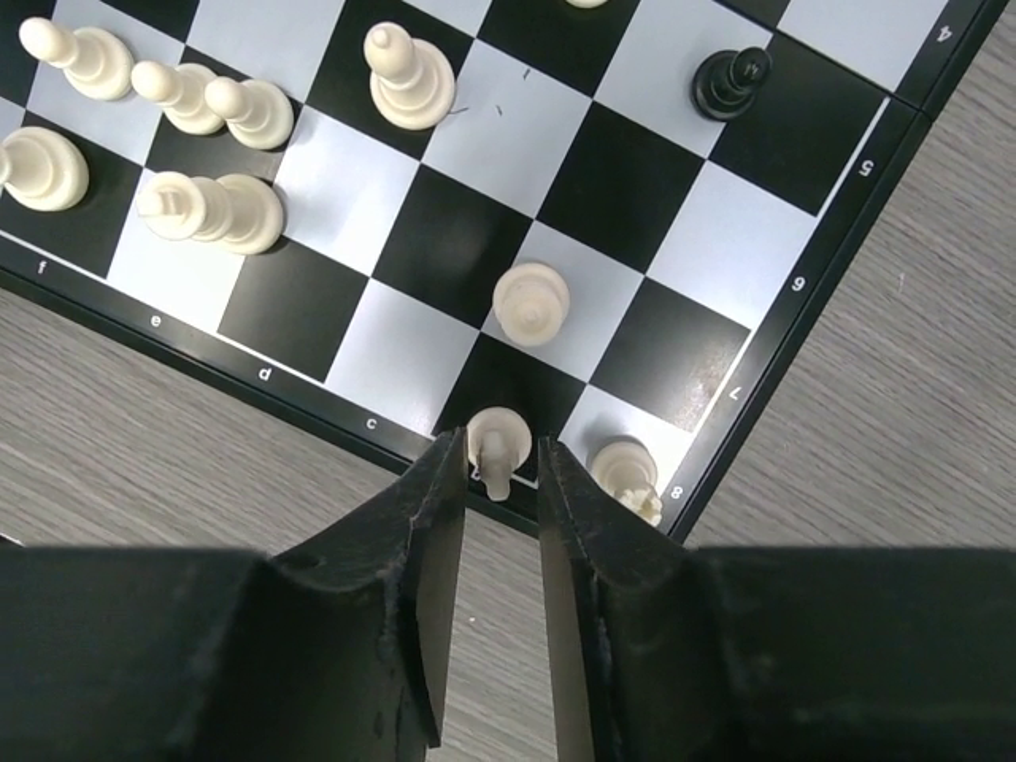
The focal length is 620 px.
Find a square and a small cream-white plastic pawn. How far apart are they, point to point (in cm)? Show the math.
Square: at (510, 134), depth ≈ 15.0 cm
Small cream-white plastic pawn: at (170, 88), depth ≈ 13.2 cm
Gap in the image plane ≈ 7.3 cm
Depth gap = 15.0 − 13.2 = 1.8 cm
Straight-line distance = √(gap in the image plane² + depth gap²) = √(7.3² + 1.8²) = 7.5 cm
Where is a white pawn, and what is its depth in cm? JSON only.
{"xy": [97, 62], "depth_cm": 14.1}
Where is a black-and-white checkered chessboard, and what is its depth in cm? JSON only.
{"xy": [692, 234], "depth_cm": 15.5}
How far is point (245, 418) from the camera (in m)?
0.186
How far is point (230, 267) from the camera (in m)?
0.160
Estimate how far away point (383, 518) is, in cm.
9.5
